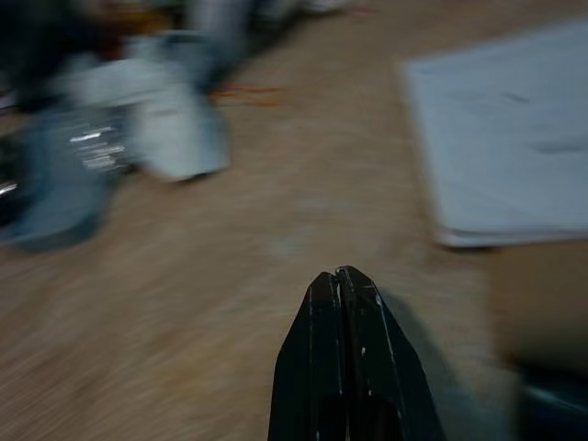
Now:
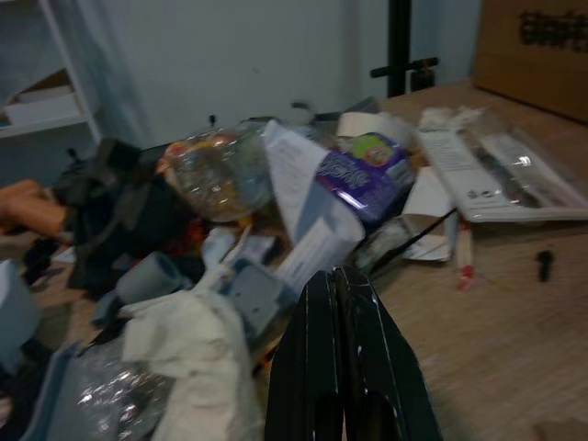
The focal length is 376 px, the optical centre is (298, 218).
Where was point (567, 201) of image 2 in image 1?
out of view
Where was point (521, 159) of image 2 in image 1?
out of view
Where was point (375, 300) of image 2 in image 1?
on the gripper
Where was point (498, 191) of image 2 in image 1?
out of view
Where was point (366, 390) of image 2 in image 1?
on the gripper
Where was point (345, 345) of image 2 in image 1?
on the gripper
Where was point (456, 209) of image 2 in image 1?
out of view
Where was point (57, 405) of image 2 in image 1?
[30, 151]
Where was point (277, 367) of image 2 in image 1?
on the gripper
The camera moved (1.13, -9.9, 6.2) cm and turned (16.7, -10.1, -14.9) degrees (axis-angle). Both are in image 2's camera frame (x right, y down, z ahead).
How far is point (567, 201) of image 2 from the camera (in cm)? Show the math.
Same point in image 1: out of view, so can't triangulate
Depth by eye: about 27.6 cm
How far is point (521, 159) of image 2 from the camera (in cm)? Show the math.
Same point in image 1: out of view, so can't triangulate
Depth by eye: about 32.4 cm
